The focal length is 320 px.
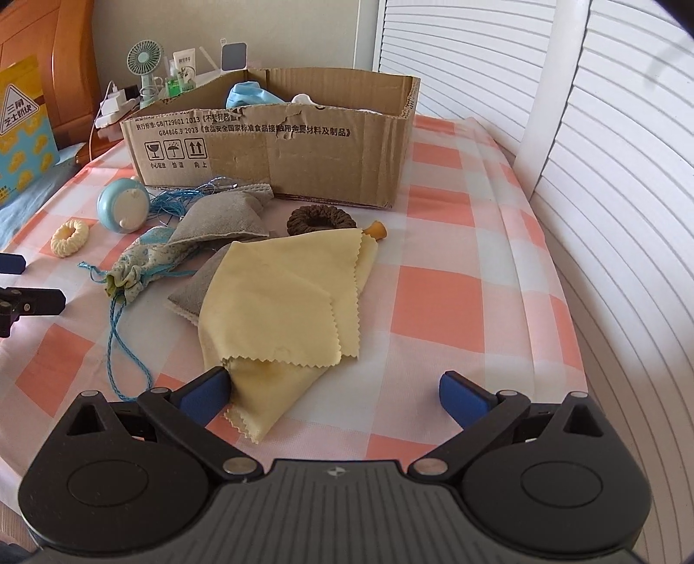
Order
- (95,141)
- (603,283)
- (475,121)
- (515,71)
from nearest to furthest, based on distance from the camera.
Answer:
(603,283), (515,71), (475,121), (95,141)

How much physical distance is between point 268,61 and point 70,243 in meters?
0.922

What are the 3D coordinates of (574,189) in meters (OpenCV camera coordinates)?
(0.262, -0.119, 0.270)

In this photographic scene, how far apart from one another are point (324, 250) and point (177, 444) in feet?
0.468

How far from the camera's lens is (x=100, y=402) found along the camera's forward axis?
0.229ft

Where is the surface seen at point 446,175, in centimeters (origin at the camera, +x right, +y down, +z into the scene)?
(11.3, -12.5, 29.8)

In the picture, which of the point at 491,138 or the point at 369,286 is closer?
the point at 369,286

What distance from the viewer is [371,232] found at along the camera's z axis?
0.718ft

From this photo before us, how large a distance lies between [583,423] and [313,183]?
22.7 centimetres

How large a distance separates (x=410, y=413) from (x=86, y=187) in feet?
1.359

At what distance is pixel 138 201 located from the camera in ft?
0.695

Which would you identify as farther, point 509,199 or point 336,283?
point 509,199

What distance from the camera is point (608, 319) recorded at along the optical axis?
24.7cm

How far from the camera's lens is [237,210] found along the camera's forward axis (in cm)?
19.8

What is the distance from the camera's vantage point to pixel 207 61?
740mm

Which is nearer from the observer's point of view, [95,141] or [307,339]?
[307,339]

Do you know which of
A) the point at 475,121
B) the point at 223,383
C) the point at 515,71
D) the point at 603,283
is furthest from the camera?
the point at 475,121

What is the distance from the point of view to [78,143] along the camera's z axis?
23.95 inches

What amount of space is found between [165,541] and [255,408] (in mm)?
97

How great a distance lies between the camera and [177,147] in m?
0.231

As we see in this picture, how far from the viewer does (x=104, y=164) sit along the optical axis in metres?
0.320

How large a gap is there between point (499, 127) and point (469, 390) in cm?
48.2

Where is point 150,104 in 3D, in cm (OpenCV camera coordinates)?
(-18.8, -19.6, 24.4)
